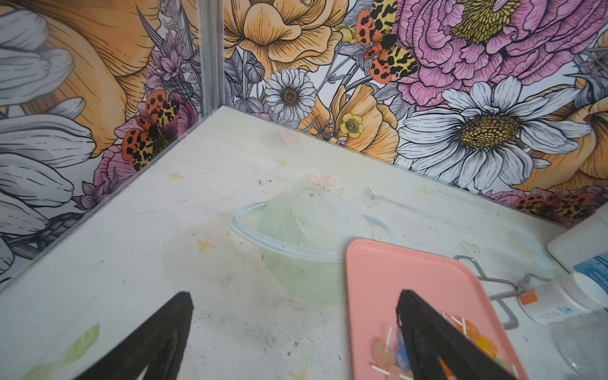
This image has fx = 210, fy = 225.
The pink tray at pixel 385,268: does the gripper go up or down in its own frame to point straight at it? Down
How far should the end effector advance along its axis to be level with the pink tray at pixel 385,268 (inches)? Approx. 6.8 in
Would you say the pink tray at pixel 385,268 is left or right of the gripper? Right
